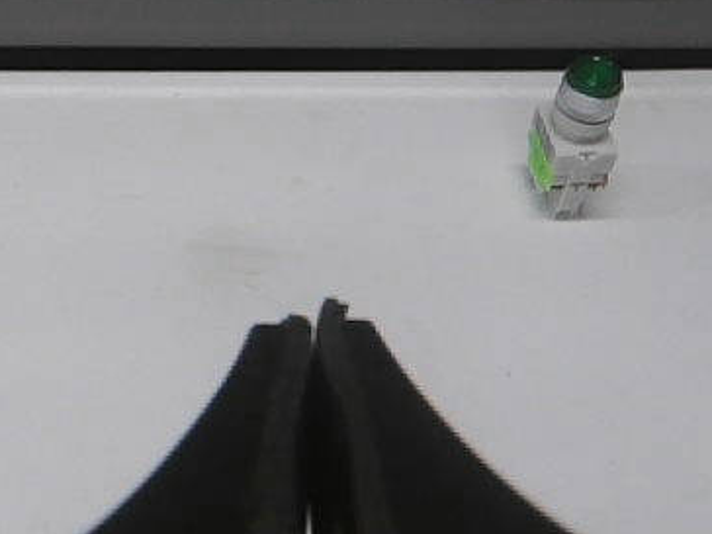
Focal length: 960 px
Question: Give the depth of the point at (x=464, y=202) relative to the camera. Report lengths in cm.
Answer: It's about 48.2 cm away.

Question: Can you see whether the point at (x=288, y=57) or the point at (x=47, y=474) is farther from the camera?
Answer: The point at (x=288, y=57) is more distant.

Question: Of the point at (x=640, y=53) and the point at (x=257, y=237), which has the smaller depth?
Answer: The point at (x=257, y=237) sits closer.

Question: How far away from the viewer does the point at (x=159, y=42) sit? Report lengths in cm.
Answer: I'd estimate 51.0 cm.

Question: What is the distance between the camera and the point at (x=480, y=462)? Report lengths in cm.
Answer: The depth is 8.8 cm.

Question: Q: distance between the point at (x=640, y=53) and the point at (x=480, y=462)? Report lengths in cm.
Answer: ~52.1 cm

